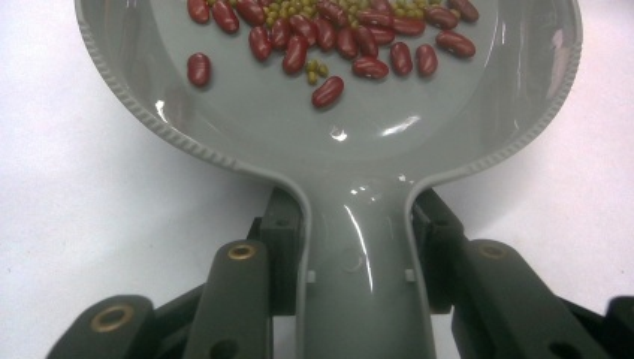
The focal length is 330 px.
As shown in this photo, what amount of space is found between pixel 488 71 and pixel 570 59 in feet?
0.094

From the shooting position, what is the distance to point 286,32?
0.118 m

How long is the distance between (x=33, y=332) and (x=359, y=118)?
0.129 meters

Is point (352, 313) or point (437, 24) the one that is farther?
point (437, 24)

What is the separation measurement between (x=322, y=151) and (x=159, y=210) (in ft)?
0.234

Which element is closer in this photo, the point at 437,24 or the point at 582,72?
the point at 437,24

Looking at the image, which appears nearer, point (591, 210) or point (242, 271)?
point (242, 271)

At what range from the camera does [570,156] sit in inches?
6.24

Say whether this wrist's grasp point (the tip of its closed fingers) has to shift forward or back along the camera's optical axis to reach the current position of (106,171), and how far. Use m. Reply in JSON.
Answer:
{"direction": "forward", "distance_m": 0.020}

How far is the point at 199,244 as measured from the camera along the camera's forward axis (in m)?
0.122

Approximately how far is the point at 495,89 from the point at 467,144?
3.3 centimetres

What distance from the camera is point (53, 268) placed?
115 mm

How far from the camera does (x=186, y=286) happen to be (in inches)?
4.55

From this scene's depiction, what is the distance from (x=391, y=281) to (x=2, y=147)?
0.167 m

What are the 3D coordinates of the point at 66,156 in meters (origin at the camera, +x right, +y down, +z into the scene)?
(-0.106, -0.010, 0.136)

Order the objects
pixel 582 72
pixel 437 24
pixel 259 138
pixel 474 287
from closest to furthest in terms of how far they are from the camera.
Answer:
pixel 474 287
pixel 259 138
pixel 437 24
pixel 582 72

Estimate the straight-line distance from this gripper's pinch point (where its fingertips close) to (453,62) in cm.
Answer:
7.0

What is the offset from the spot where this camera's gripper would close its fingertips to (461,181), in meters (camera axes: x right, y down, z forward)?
(0.056, -0.007, 0.033)

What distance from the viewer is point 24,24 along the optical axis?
0.562ft

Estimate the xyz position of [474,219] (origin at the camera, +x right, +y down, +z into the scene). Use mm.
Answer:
(67, 17, 139)

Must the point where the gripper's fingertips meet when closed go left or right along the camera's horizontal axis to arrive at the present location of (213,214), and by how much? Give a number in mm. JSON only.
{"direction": "left", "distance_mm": 51}

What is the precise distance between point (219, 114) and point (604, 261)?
0.164 metres

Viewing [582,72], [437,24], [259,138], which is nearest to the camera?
[259,138]

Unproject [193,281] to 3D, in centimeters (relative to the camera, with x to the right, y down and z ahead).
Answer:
(-4.4, 3.7, 11.6)

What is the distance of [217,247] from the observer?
0.400 ft

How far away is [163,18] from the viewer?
11.4 centimetres

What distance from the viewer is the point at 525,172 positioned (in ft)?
0.499
